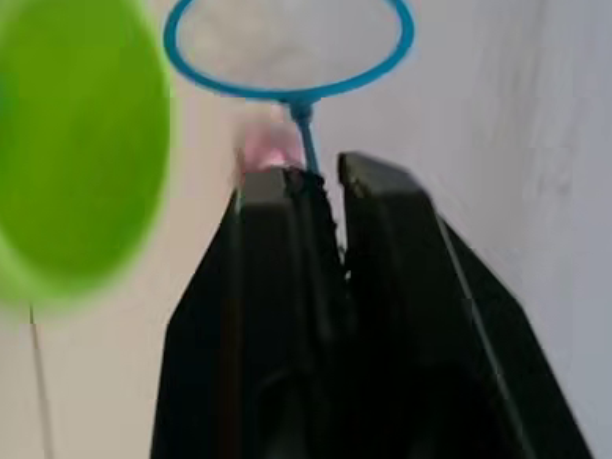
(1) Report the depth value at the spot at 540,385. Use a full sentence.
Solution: From where the picture was taken, the spot at 540,385 is about 63 millimeters away.
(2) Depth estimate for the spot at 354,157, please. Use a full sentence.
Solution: The spot at 354,157 is at a depth of 85 millimeters.
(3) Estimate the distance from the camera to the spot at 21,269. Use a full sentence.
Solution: In this image, the depth of the spot at 21,269 is roughly 196 millimeters.
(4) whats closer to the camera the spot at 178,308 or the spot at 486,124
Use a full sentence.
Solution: Weighing the spot at 178,308 against the spot at 486,124 for camera distance, the nearer is the spot at 178,308.
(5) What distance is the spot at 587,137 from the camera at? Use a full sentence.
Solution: The image puts the spot at 587,137 at a depth of 618 millimeters.
